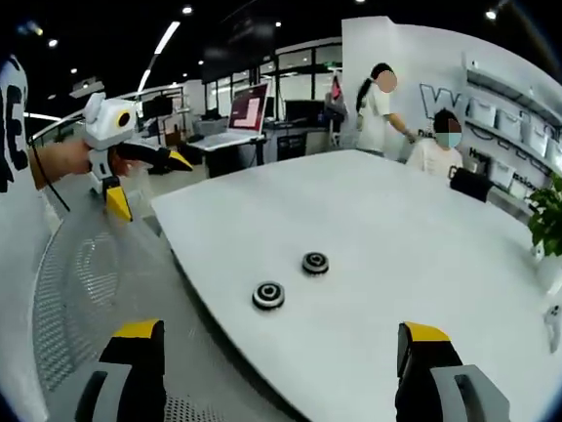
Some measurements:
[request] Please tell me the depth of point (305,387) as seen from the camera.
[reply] Roughly 15.8 cm
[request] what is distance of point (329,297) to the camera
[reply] Roughly 27.1 cm
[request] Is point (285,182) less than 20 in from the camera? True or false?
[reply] False
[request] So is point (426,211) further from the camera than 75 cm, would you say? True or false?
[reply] False
